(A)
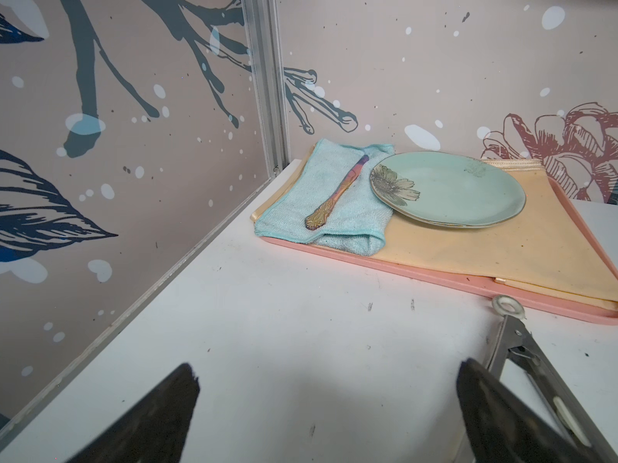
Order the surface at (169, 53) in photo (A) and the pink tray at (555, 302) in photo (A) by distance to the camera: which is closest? The pink tray at (555, 302) in photo (A).
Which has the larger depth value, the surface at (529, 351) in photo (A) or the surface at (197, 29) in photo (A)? The surface at (197, 29) in photo (A).
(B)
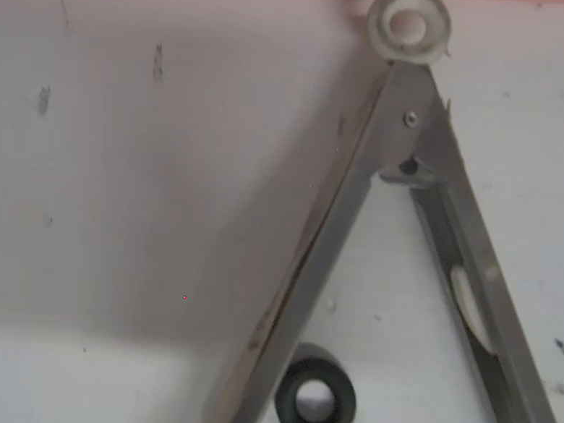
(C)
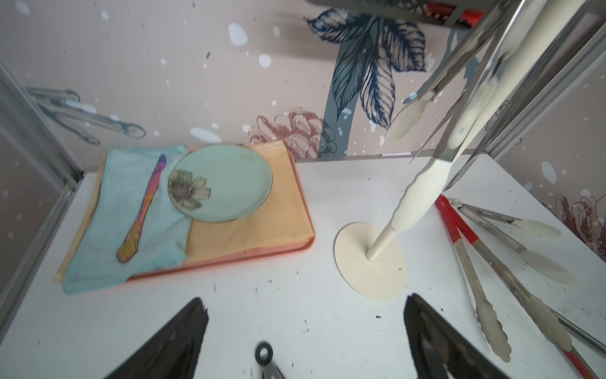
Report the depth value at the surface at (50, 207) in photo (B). 0.148 m.
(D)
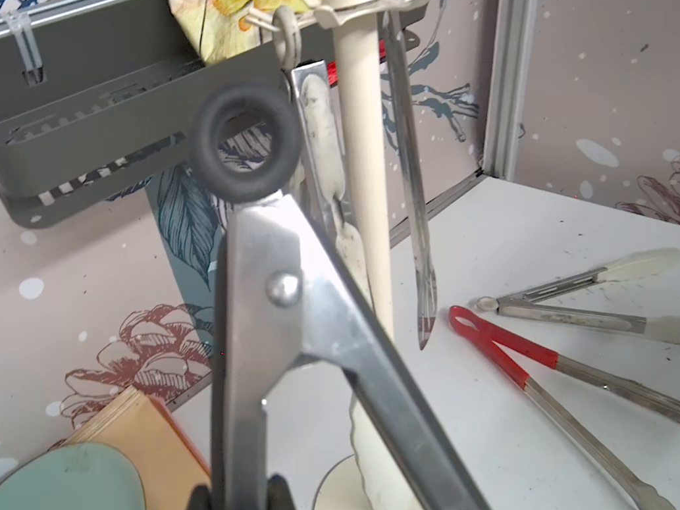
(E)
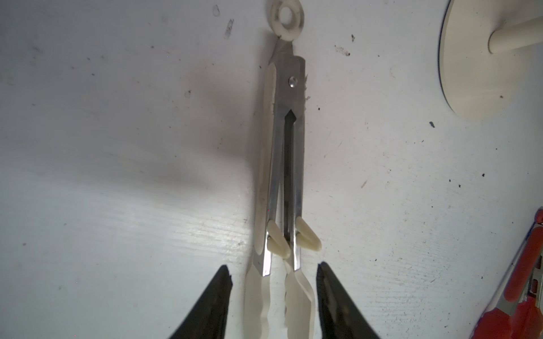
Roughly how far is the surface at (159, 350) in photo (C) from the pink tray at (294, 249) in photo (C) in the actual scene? 0.322 m.
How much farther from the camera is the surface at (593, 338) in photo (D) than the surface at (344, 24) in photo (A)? 0.204 m.
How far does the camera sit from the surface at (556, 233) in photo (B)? 0.167 m.
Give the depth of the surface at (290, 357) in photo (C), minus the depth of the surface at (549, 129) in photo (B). 0.123 m.
